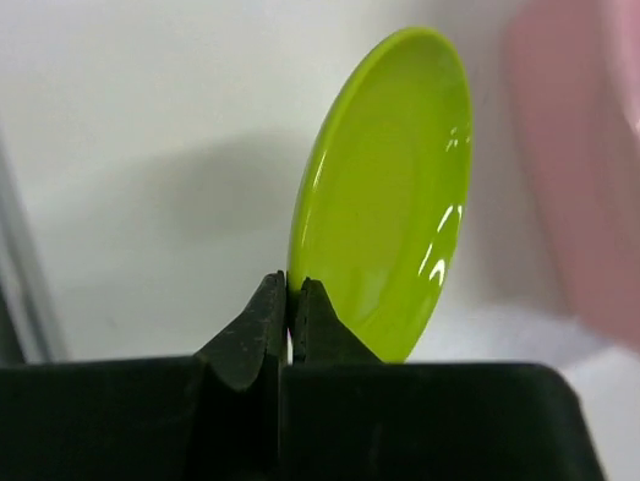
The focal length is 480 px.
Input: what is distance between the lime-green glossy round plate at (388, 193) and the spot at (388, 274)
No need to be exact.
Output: 4 cm.
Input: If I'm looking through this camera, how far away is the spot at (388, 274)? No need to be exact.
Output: 22 cm.
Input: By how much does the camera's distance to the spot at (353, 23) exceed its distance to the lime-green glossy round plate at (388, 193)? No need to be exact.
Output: 15 cm.
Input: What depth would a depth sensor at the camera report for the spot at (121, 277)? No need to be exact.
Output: 34 cm.
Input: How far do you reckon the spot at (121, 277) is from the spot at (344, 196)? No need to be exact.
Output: 22 cm.
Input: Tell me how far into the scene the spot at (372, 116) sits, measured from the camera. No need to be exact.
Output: 18 cm.
